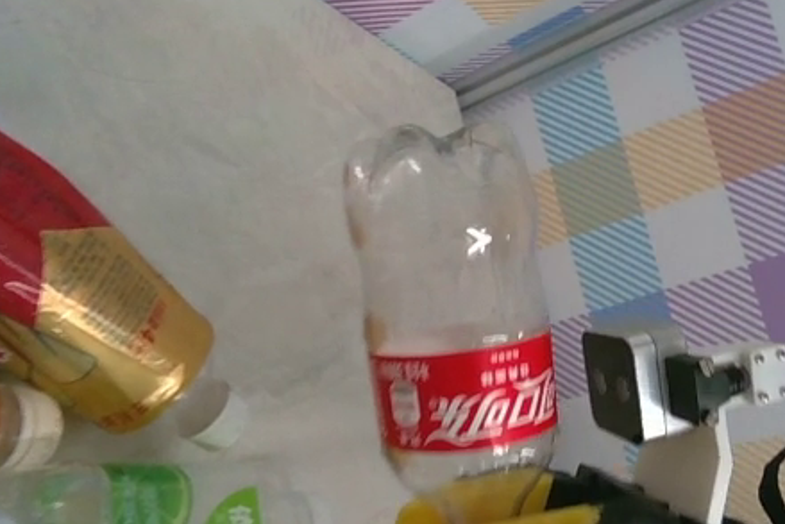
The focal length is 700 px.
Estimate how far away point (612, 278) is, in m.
0.780
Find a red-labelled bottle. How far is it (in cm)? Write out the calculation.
Position in the image: (438, 206)
Edges: (430, 133), (480, 472)
Apparent size = √((480 - 430)² + (472 - 133)²) = 343 px
True size ≈ 10.6 cm
Depth = focal length × true size / apparent size = 700 × 10.6 / 343 = 21.6 cm
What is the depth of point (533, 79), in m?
0.801
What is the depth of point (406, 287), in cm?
21.4
